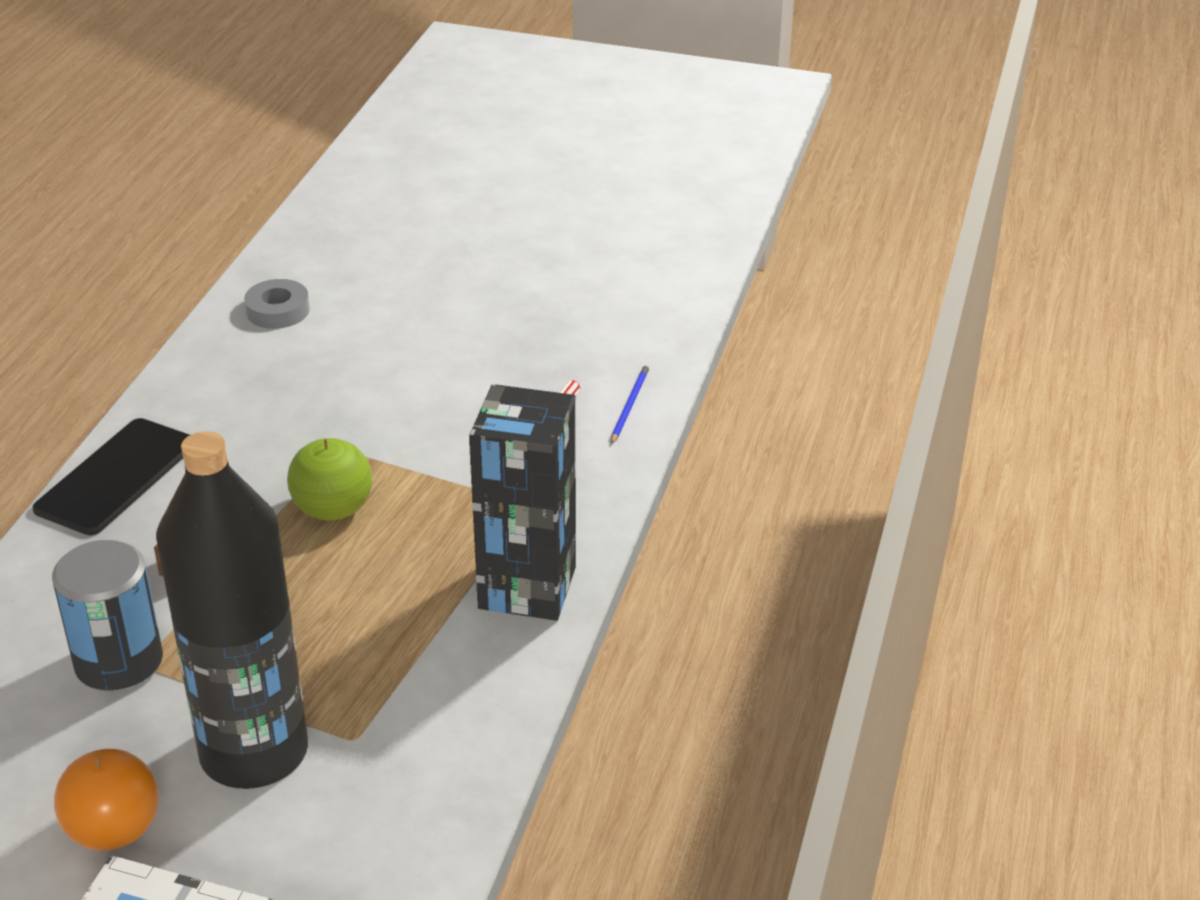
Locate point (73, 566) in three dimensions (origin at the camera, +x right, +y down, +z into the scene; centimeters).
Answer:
(-42.7, 9.5, 148.3)

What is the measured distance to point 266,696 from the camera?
1390mm

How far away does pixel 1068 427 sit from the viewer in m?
2.98

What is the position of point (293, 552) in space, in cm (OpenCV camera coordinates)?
(-27.9, 9.3, 166.3)

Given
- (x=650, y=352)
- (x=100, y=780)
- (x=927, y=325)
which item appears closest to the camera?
(x=100, y=780)

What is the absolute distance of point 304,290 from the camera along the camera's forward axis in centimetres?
197.0

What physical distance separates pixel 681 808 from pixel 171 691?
97.3 centimetres

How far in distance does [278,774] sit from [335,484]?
1.008ft

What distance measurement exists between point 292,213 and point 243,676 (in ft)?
2.92

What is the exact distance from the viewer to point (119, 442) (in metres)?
1.78

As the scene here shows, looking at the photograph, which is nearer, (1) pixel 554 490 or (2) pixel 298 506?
(1) pixel 554 490

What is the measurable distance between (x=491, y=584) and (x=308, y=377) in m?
0.41

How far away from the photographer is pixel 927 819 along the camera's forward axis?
91.75 inches

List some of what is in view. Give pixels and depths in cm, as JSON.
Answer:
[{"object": "pen", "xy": [629, 403], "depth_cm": 183.3}, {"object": "phone", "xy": [112, 477], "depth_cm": 173.6}]

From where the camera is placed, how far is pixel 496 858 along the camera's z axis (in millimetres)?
1390

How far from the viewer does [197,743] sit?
4.722 feet

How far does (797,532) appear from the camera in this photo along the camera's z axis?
2769mm

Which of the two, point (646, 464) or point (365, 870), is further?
point (646, 464)
